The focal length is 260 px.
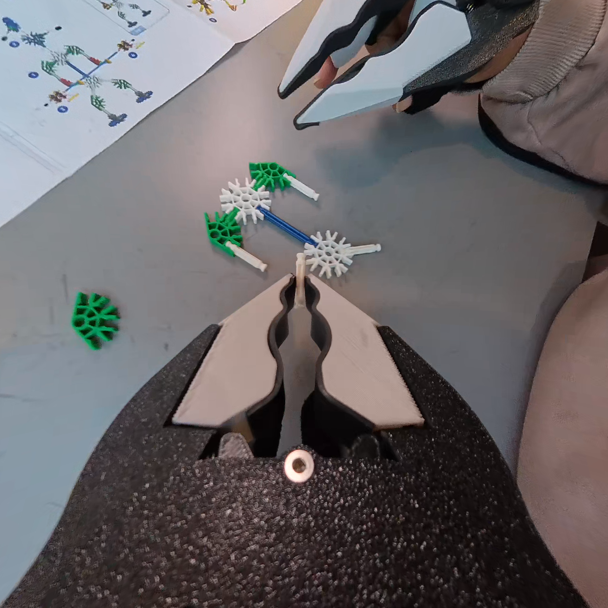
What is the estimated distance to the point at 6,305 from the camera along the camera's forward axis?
15.5cm

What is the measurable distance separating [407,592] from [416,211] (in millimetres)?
241

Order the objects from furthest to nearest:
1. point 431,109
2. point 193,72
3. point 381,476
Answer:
point 431,109, point 193,72, point 381,476

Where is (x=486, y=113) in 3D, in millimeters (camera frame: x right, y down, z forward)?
(182, -190, 254)

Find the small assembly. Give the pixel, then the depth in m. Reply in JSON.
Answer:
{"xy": [286, 226], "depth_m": 0.194}

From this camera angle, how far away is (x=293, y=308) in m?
0.185

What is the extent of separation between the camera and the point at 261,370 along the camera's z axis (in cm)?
7.8

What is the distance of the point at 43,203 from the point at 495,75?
346mm

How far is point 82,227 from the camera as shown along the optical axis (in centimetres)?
17.4

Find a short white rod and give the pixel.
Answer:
(299, 279)

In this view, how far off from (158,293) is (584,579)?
0.296 metres

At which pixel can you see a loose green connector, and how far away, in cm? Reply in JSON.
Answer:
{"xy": [94, 319], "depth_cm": 15.6}

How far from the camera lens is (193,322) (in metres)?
0.171

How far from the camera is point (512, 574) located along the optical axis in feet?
0.129

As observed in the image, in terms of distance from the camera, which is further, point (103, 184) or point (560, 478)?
point (103, 184)

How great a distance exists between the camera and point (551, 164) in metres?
0.259

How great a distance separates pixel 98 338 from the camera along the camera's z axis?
159mm

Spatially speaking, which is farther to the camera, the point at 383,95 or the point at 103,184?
the point at 103,184

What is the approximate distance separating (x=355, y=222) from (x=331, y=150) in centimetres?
7.3

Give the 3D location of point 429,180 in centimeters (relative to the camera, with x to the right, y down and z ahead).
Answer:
(11.7, -11.5, 23.7)
